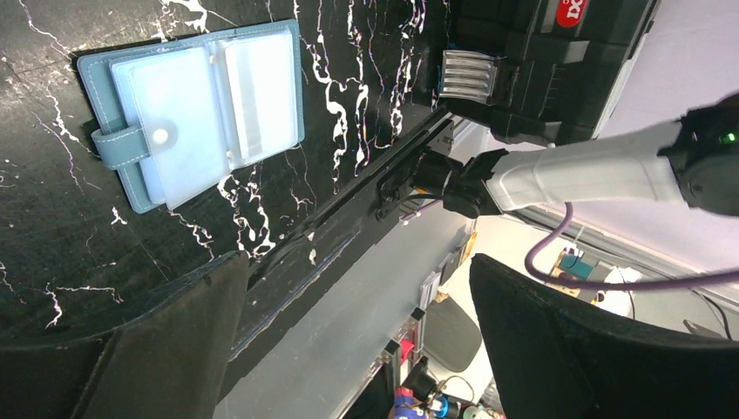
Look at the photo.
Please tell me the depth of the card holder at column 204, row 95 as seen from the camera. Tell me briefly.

Estimated at 24.8 centimeters.

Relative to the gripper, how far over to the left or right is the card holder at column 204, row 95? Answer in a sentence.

That's 10.3 centimeters to the left.

